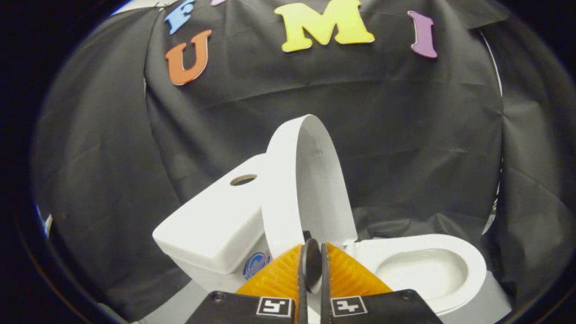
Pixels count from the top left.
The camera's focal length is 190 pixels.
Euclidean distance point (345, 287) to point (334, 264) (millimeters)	29
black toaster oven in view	No
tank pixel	(216, 227)
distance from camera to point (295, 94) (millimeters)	802
